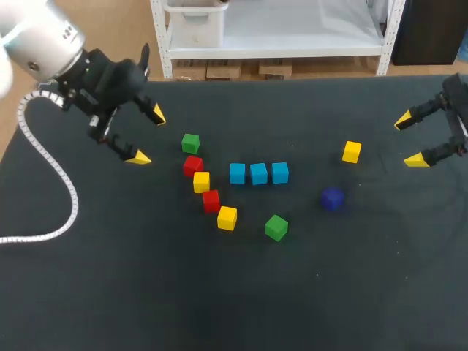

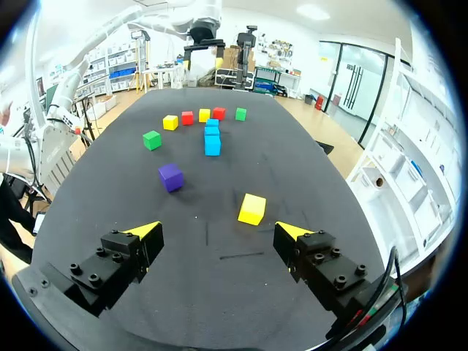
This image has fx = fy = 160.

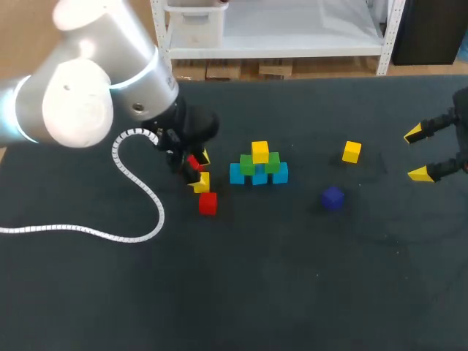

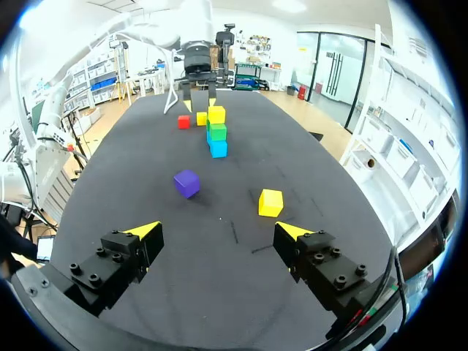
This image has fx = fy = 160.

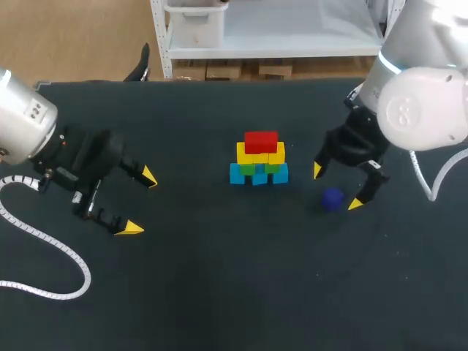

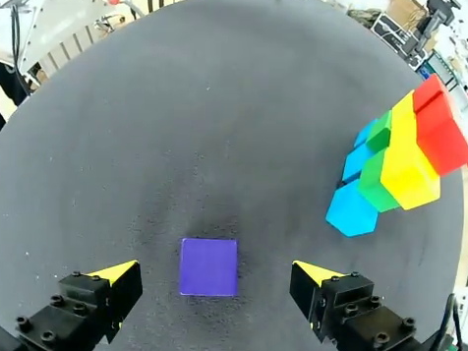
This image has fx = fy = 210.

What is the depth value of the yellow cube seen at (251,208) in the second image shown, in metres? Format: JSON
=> {"estimate_m": 0.20}
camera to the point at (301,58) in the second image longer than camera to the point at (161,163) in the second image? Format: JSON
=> {"estimate": true}
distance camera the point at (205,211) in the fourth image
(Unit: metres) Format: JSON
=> {"estimate_m": 0.23}
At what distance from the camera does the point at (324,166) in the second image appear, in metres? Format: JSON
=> {"estimate_m": 0.34}
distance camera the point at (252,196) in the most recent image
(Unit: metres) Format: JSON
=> {"estimate_m": 0.14}
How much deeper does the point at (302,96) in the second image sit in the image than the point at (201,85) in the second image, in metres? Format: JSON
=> {"estimate_m": 0.61}
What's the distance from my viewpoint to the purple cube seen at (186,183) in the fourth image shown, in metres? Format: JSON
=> {"estimate_m": 0.23}
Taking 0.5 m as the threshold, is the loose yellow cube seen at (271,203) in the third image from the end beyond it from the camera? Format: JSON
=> {"estimate": false}
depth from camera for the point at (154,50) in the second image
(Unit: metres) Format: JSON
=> {"estimate_m": 2.85}
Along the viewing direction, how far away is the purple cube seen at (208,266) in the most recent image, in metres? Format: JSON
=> {"estimate_m": 0.09}
